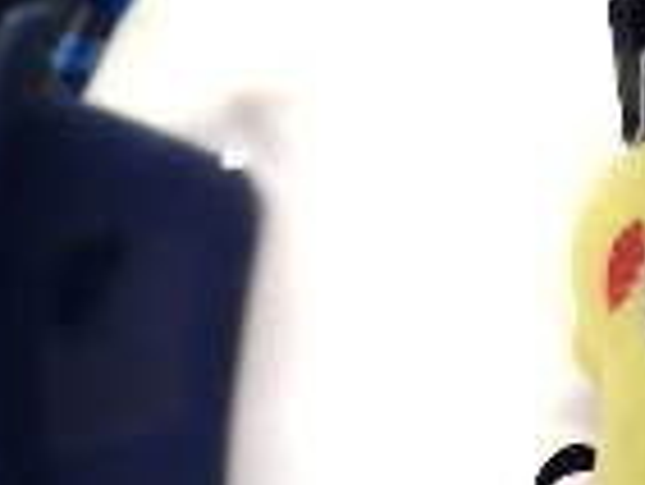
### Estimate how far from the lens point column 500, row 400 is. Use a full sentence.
The distance between the lens and point column 500, row 400 is 96 millimetres.

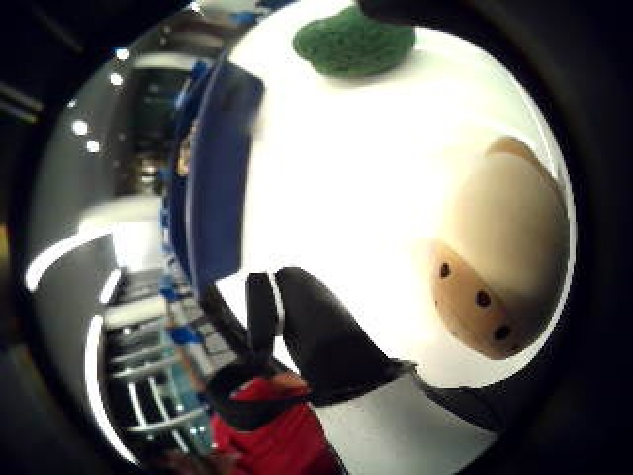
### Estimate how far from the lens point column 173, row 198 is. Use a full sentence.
The distance between the lens and point column 173, row 198 is 340 millimetres.

